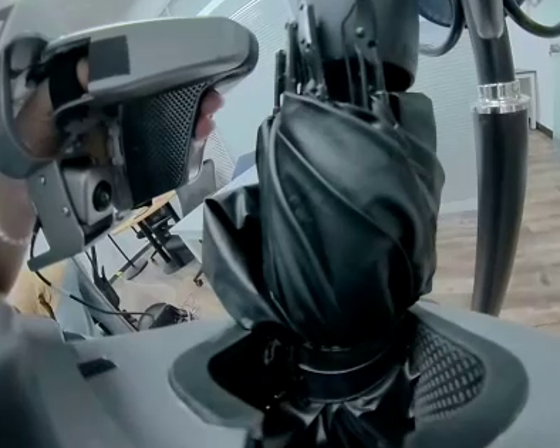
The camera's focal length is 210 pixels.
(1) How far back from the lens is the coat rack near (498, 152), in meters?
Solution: Somewhere near 0.108m.
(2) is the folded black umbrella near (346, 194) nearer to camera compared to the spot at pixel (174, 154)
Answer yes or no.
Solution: yes
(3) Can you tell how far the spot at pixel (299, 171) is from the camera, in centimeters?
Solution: It's roughly 7.2cm from the lens.
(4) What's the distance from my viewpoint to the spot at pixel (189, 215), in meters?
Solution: It's 1.205m away.
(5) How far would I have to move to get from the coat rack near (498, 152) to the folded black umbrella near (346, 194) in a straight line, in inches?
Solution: Approximately 6.5in.
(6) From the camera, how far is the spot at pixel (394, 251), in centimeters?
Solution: The camera is 7.0cm from the spot at pixel (394, 251).
